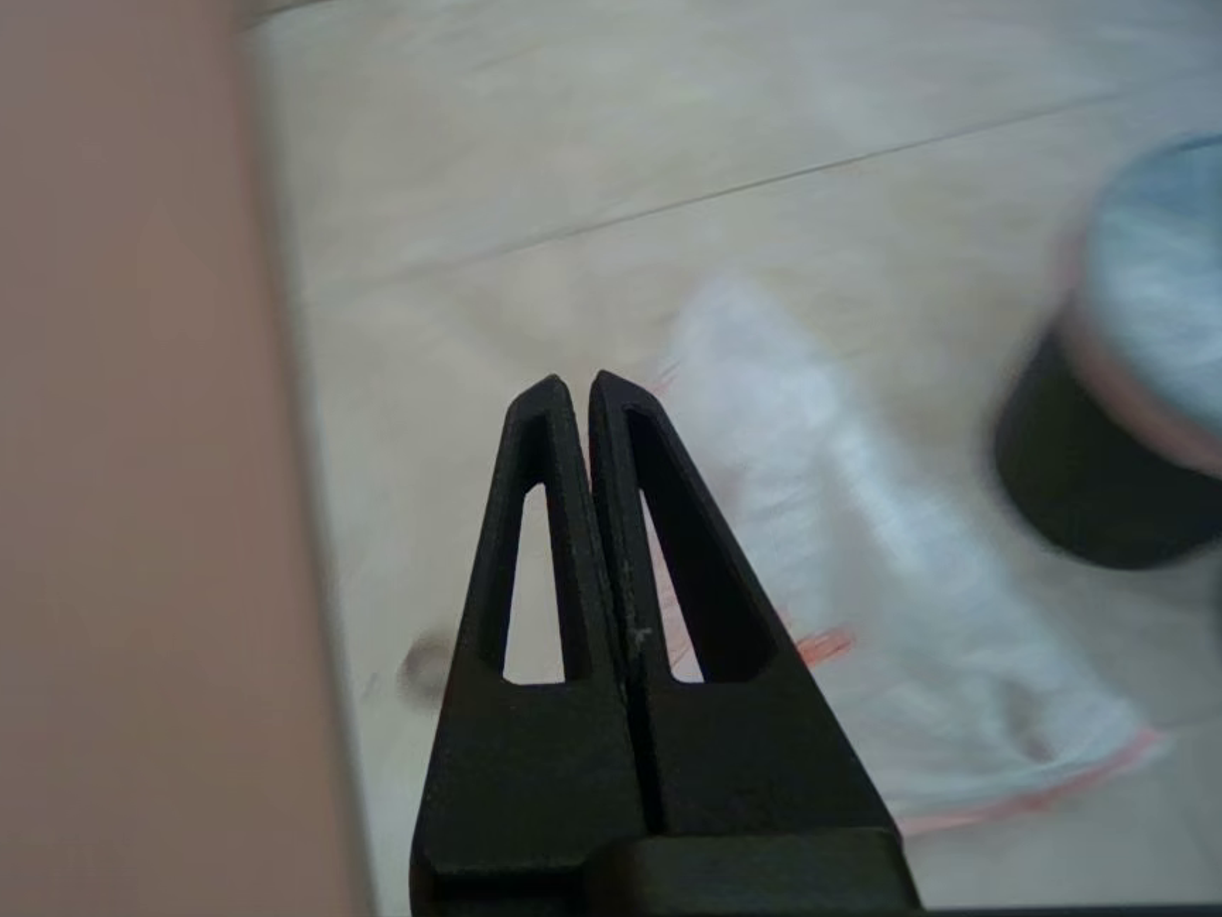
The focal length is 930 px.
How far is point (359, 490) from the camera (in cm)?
91.2
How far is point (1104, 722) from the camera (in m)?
0.61
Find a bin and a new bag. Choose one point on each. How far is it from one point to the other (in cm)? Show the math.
Bin: at (1094, 493), depth ≈ 70.3 cm
New bag: at (868, 591), depth ≈ 64.5 cm
Difference across the image ≈ 20.9 cm
Depth difference = 70.3 − 64.5 = 5.8 cm
Straight-line distance = √(difference across the image² + depth difference²) = √(20.9² + 5.8²) = 21.7 cm
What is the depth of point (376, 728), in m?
0.79
